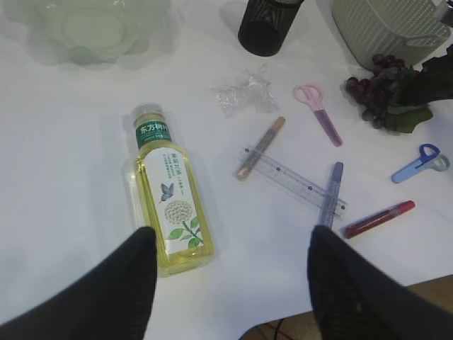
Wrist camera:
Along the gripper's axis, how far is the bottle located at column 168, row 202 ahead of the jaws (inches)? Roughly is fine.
9 inches
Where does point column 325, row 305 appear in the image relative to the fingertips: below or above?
below
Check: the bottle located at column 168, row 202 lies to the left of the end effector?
yes
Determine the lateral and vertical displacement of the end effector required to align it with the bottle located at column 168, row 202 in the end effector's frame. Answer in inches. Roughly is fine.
left 3 inches; down 4 inches
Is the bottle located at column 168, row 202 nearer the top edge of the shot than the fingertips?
yes
